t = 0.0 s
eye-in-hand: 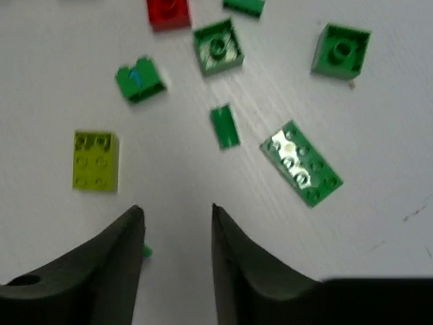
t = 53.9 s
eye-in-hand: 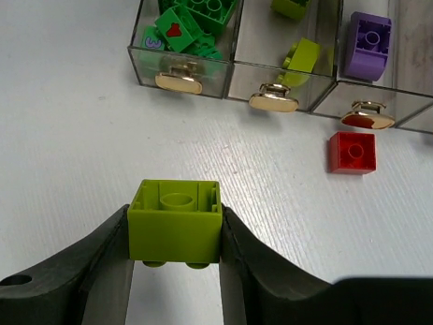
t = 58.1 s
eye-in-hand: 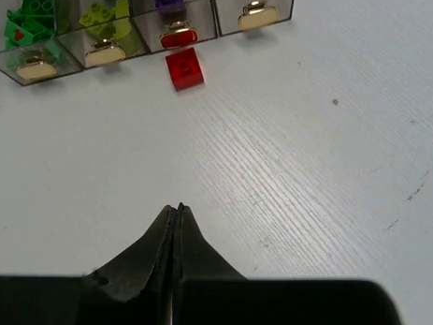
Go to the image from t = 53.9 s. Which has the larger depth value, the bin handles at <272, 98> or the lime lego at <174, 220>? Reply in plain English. The bin handles, I'd say.
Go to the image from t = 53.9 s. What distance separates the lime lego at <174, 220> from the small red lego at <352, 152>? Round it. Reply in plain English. ~24 cm
